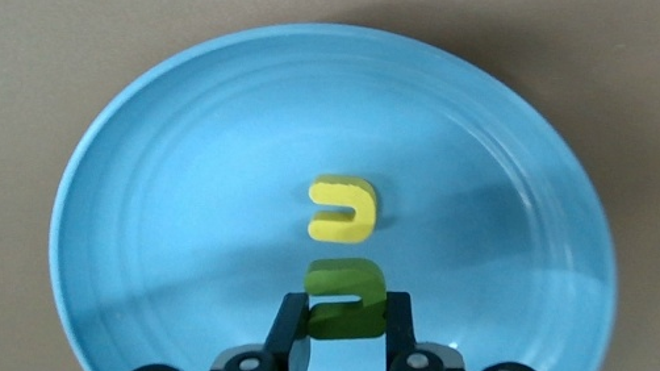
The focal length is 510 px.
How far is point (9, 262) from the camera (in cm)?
20.9
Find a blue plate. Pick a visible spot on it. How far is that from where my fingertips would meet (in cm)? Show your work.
Where the fingertips would meet: pixel (345, 322), depth ≈ 16.4 cm
Blue plate: pixel (182, 245), depth ≈ 19.5 cm
Ahead = object depth − fingertip depth = 19.5 − 16.4 = 3.1 cm
Right of the fingertips ≈ -6.5 cm
Down from the fingertips ≈ -1.8 cm
Total distance = √(ahead² + right² + down²) = √(3.1² + (-6.5)² + (-1.8)²) = 7.4 cm
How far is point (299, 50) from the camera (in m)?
0.163
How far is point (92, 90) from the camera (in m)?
0.186
